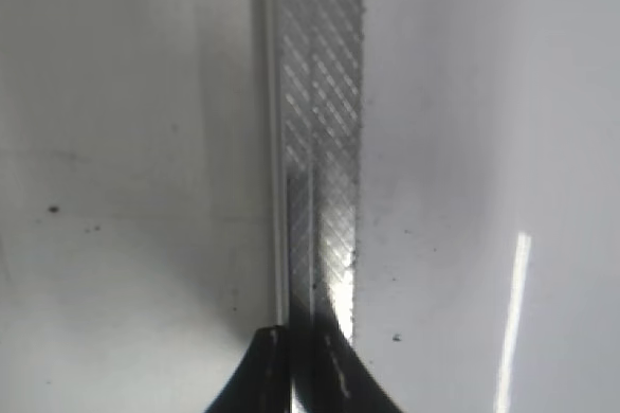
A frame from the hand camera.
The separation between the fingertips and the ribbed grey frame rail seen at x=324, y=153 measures 54 millimeters.
